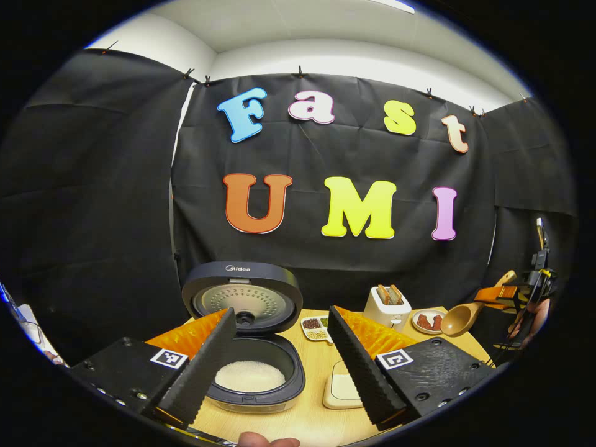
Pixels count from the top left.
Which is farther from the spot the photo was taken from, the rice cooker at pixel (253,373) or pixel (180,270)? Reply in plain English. As for the rice cooker at pixel (253,373) and pixel (180,270), the farther away is pixel (180,270).
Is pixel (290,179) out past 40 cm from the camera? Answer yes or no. Yes.
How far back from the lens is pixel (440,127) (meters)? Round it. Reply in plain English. The camera sees pixel (440,127) at a depth of 0.72 m.
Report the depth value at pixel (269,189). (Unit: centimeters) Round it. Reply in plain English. The depth of pixel (269,189) is 84 cm.
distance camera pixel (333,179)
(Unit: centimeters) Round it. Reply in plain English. Pixel (333,179) appears at a camera distance of 82 cm.
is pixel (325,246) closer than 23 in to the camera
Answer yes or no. No.
